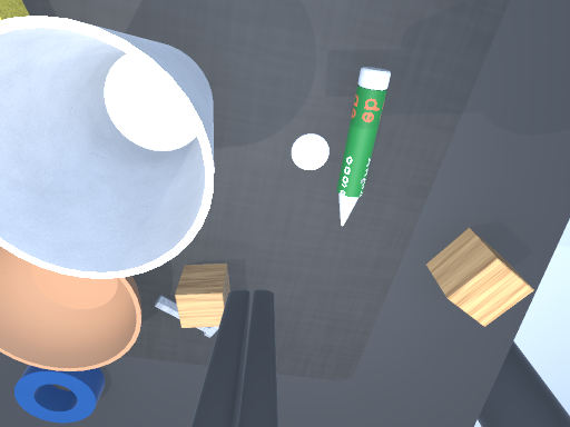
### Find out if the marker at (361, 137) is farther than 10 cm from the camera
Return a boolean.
true

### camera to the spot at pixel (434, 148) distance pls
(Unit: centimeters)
The camera is 24.0 cm from the spot at pixel (434, 148).

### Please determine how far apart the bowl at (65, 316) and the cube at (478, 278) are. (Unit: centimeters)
About 28.1 cm.

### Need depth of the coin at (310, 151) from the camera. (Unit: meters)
Close to 0.235 m.

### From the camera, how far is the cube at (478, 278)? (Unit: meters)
I'd say 0.239 m.

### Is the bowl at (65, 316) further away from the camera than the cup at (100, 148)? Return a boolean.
true

